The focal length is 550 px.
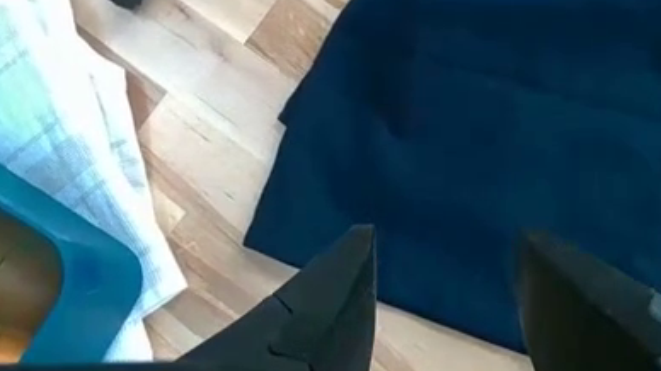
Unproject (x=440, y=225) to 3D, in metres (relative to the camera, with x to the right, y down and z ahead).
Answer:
(0.052, 0.019, 0.255)

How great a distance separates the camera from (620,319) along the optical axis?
0.210 feet

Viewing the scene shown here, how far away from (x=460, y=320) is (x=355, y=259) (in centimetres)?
18.2

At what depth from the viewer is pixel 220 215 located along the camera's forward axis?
29.2cm

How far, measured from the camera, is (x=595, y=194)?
241mm

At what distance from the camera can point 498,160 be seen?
0.250m

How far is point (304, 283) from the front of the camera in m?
0.080

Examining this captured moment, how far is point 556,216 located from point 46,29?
0.272m

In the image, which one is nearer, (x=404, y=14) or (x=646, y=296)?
(x=646, y=296)

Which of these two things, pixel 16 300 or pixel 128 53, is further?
pixel 128 53

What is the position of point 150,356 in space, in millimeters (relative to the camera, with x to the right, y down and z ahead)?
(-85, 82, 284)

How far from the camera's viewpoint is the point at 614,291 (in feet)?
0.235

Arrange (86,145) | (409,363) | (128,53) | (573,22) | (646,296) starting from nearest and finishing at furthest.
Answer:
1. (646,296)
2. (573,22)
3. (409,363)
4. (86,145)
5. (128,53)

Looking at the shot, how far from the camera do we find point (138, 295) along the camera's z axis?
27.7 centimetres

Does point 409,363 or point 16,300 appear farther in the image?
point 409,363

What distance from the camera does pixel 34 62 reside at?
11.60 inches

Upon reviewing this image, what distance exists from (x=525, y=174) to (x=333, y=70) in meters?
0.107

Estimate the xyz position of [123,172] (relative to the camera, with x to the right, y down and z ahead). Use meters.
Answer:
(-0.102, -0.007, 0.291)

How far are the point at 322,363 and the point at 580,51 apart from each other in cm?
22.5

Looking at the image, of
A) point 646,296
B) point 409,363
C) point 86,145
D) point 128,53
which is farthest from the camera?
point 128,53

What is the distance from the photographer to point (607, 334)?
65mm

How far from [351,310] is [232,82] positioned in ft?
0.783

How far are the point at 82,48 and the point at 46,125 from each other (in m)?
0.046
